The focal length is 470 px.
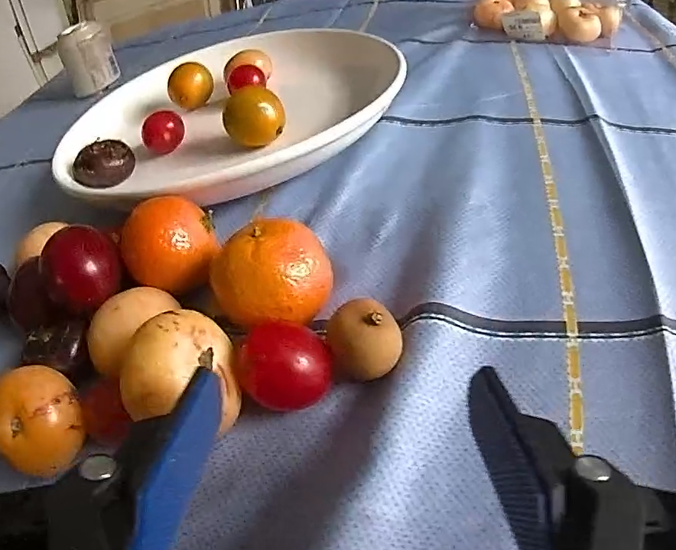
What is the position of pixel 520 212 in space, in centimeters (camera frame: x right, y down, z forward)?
(8.8, -3.0, 21.4)

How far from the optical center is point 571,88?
296 millimetres

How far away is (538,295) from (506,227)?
42 millimetres

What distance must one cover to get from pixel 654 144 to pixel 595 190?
7.5 cm

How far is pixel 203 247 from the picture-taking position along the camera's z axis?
0.198m

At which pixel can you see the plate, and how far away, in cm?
(351, 122), 22.8 cm

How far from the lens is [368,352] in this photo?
153mm

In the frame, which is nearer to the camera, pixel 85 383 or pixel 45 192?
pixel 85 383

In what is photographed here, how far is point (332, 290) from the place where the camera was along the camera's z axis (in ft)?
0.661

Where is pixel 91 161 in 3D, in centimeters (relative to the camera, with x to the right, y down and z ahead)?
(-15.9, -7.2, 26.6)

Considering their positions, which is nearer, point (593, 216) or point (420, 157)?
point (593, 216)

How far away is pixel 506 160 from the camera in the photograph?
0.245m

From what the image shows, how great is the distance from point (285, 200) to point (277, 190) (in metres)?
0.012

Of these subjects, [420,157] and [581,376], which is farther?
[420,157]

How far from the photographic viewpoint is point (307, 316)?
6.90 inches

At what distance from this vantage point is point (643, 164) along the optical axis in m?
0.223

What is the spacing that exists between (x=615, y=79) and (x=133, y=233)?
0.353m

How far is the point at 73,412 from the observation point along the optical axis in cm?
14.9
